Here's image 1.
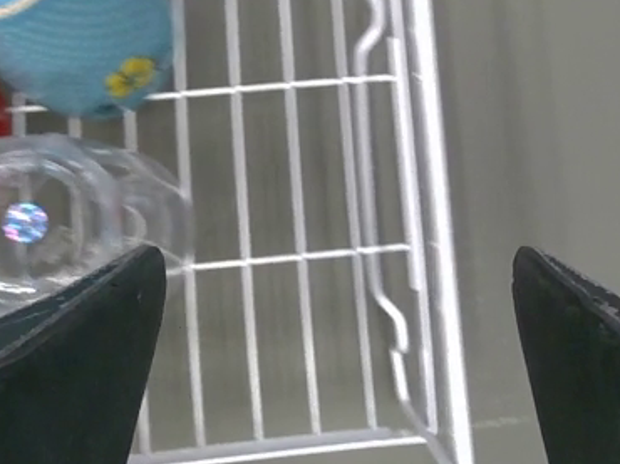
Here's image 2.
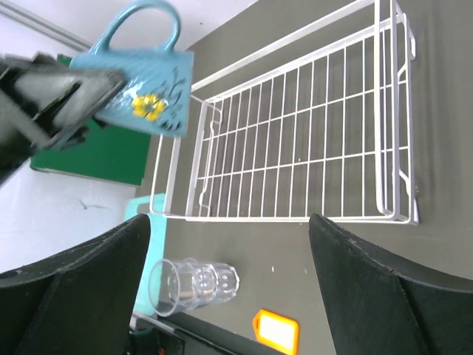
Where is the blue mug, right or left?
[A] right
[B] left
[B] left
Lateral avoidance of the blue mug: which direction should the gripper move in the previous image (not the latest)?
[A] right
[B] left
[A] right
